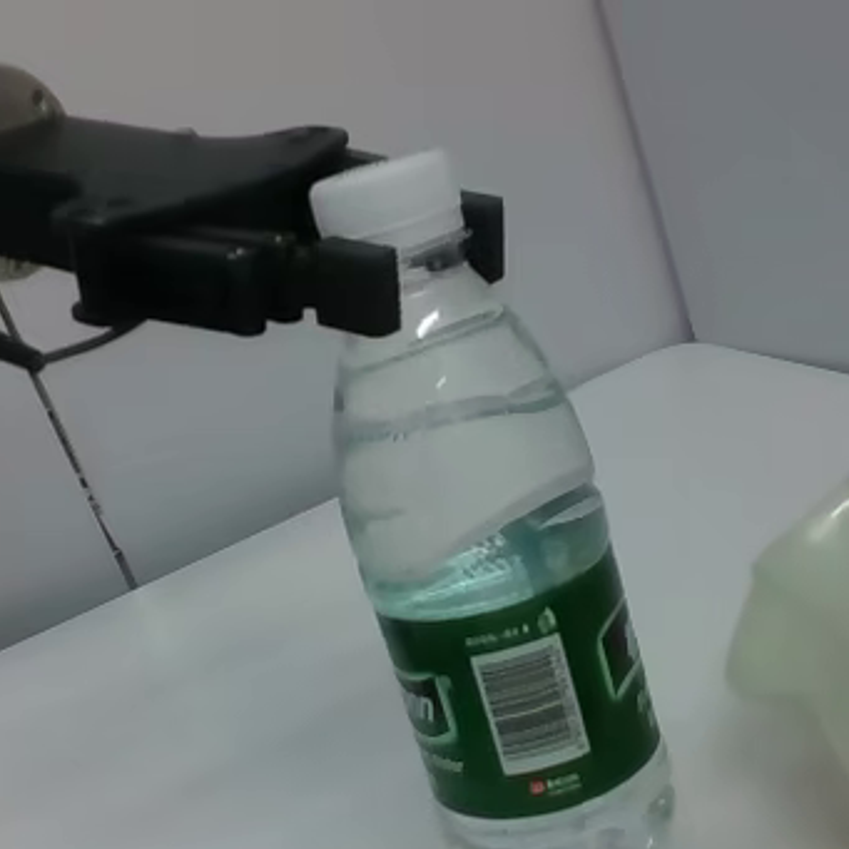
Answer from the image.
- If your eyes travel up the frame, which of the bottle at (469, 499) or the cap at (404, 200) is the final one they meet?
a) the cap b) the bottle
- a)
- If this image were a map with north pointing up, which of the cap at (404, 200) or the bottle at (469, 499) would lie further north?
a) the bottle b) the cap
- b)
